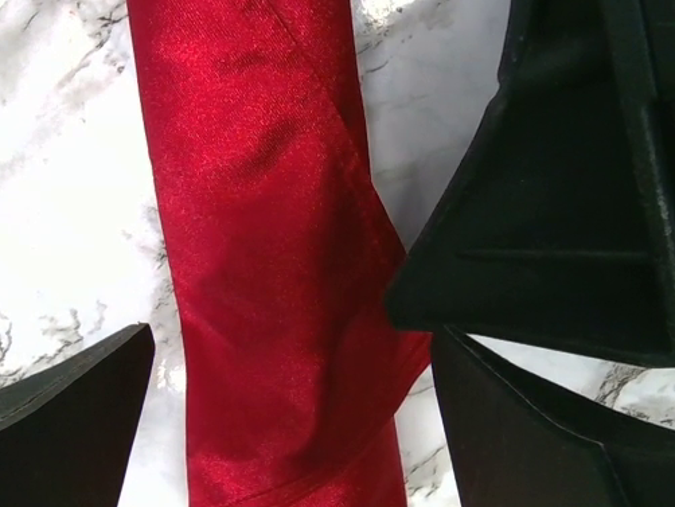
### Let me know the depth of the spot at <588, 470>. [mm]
67 millimeters

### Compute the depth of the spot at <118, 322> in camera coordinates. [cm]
19.1 centimeters

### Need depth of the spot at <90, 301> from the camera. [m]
0.189 meters

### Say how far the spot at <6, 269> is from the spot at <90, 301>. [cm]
3.3 centimeters

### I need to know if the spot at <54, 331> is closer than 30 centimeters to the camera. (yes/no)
yes

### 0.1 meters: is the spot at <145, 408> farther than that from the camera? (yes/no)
yes

